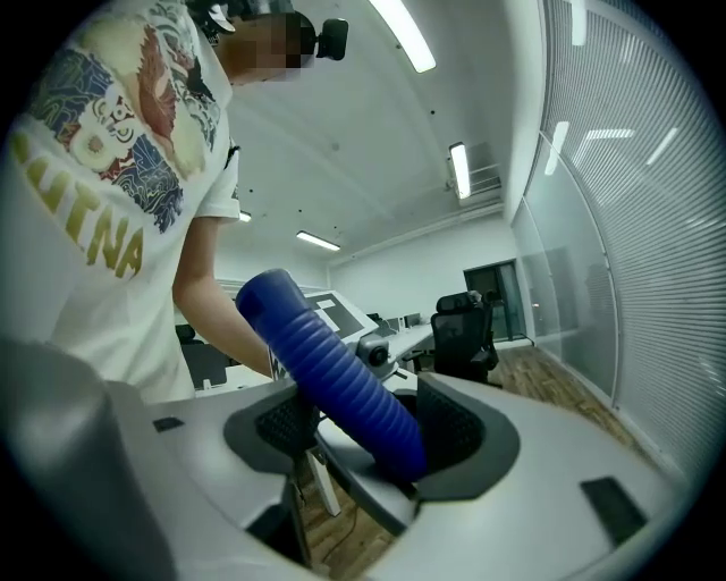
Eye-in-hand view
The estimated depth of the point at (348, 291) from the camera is 17.7ft.
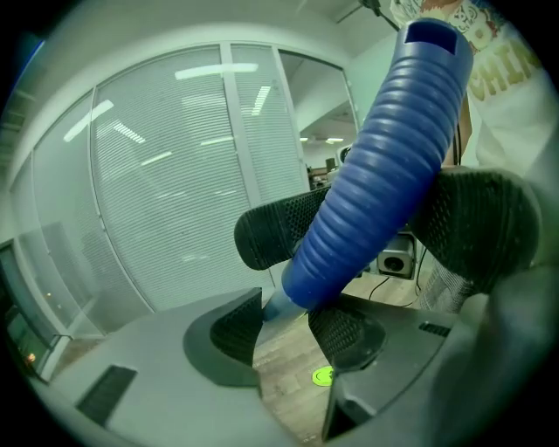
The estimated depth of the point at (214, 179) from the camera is 2.8ft.
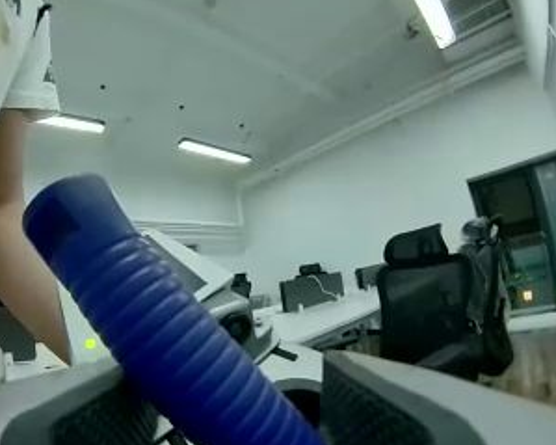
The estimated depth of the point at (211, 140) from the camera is 15.8ft.
